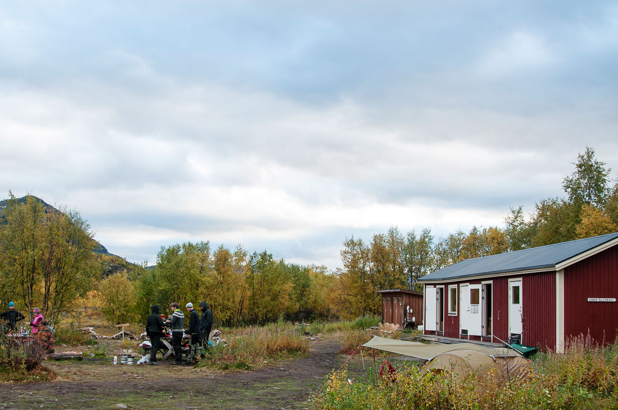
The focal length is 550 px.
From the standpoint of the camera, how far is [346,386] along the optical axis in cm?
824

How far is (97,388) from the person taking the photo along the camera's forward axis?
36.4ft

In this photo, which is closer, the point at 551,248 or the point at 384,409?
the point at 384,409

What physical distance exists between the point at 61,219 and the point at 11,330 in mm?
6477

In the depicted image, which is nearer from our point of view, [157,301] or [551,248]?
[551,248]

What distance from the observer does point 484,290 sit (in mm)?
23305

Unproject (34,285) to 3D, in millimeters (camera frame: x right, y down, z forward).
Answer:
(-10236, 3010, 19716)

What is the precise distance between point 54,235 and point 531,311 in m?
17.4

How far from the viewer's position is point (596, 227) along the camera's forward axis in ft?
120

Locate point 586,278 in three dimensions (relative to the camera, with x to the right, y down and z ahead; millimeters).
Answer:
(9213, 2486, 19092)

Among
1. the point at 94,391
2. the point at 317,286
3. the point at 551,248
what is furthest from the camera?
the point at 317,286

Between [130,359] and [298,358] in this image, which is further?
[298,358]

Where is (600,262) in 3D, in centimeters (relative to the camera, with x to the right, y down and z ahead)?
(976, 199, 1937)

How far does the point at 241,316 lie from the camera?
40.7m

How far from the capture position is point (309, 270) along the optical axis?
247 ft

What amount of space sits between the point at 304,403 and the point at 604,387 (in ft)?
16.8

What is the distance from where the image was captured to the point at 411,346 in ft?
36.2

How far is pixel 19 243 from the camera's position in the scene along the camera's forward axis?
19.1 m

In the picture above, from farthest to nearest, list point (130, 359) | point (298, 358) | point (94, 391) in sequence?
point (298, 358), point (130, 359), point (94, 391)

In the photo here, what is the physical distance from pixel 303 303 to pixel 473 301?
104 ft

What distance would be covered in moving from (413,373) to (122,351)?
13.9 metres

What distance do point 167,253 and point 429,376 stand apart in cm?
2541

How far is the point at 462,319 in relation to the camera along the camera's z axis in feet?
81.3
